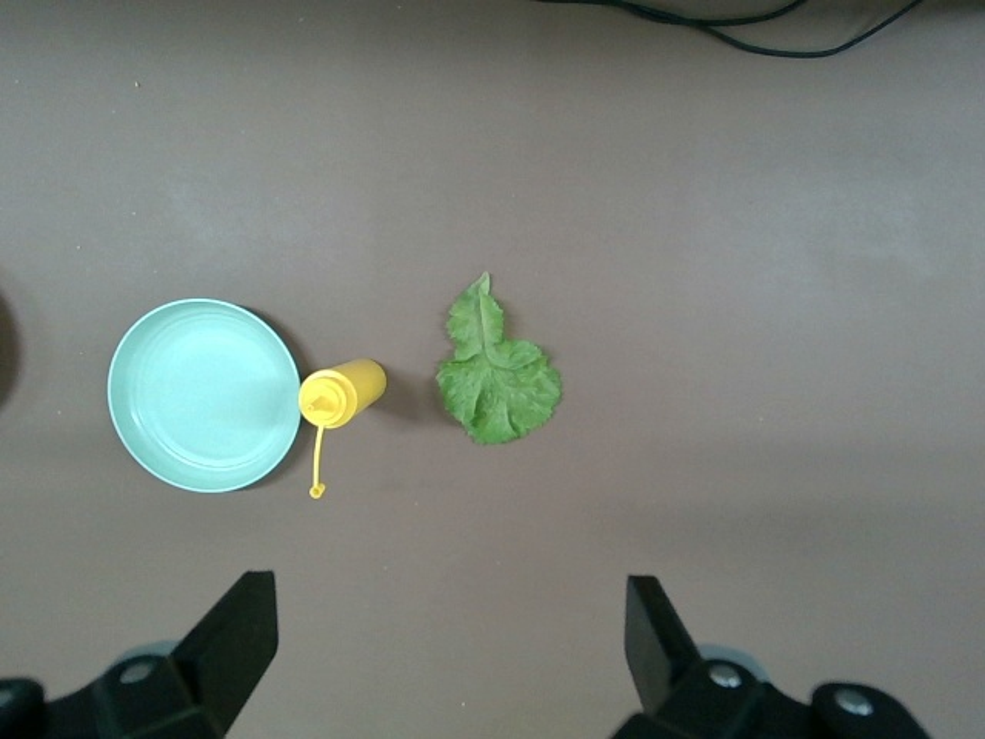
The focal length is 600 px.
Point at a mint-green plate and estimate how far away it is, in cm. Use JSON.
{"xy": [203, 384], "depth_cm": 61.5}
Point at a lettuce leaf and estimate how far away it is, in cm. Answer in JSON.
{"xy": [500, 385], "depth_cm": 60.4}
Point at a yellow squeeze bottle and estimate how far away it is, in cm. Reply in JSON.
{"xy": [333, 393], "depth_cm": 46.6}
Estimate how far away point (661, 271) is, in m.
0.597
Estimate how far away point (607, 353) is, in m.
0.609
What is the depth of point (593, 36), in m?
0.571
